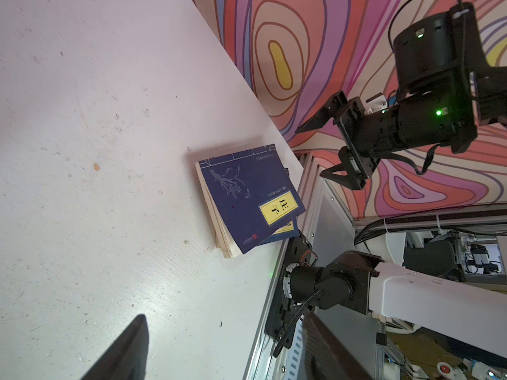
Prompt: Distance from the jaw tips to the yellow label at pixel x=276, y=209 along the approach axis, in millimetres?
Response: 266 mm

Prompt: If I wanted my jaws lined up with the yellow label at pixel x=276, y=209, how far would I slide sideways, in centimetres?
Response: 8.6 cm to the right

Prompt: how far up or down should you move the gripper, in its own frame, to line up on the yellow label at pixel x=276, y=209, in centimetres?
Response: 9.7 cm down

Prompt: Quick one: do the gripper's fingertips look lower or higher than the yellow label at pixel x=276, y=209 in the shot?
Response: lower

